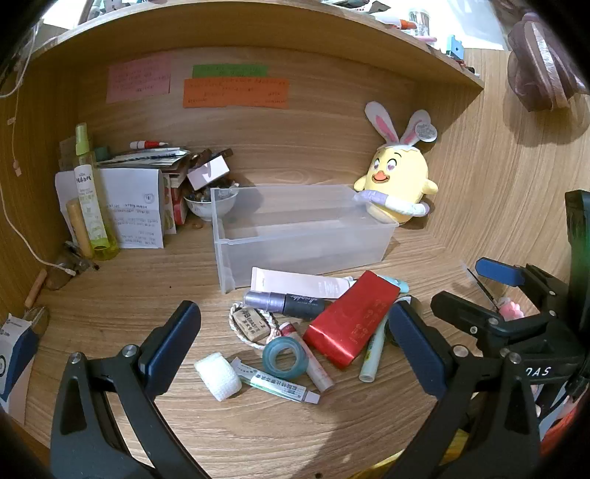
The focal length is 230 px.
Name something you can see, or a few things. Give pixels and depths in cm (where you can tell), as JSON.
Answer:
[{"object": "white gauze roll", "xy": [218, 376], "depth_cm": 14.3}, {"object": "purple-black tube", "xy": [284, 304], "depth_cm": 23.0}, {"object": "teal tape roll", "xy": [284, 357], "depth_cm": 19.9}, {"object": "red packet", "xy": [350, 319], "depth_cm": 21.4}, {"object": "spray bottle", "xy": [92, 199]}, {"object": "pale green pen", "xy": [372, 350], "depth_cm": 19.6}]

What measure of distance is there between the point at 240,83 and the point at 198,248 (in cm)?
31.5

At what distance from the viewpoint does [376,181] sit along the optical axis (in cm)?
43.8

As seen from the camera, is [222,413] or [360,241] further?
[360,241]

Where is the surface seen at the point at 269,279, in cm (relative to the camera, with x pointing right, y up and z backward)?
(-2.9, -4.6, -25.6)

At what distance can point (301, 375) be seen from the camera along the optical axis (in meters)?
0.185

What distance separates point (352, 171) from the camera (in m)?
0.519

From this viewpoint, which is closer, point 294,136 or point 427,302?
point 427,302

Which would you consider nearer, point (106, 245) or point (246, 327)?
point (246, 327)

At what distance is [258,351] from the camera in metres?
0.203

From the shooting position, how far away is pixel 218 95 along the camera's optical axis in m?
0.351

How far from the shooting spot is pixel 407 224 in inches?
19.15

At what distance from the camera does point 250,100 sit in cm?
37.5

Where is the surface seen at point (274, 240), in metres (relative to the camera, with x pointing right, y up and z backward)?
(-0.023, -0.001, -0.247)

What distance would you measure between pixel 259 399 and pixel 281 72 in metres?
0.506

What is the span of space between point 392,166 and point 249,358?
1.351ft

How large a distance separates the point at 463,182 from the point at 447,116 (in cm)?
15.0

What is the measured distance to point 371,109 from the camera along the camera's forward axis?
42.5 cm
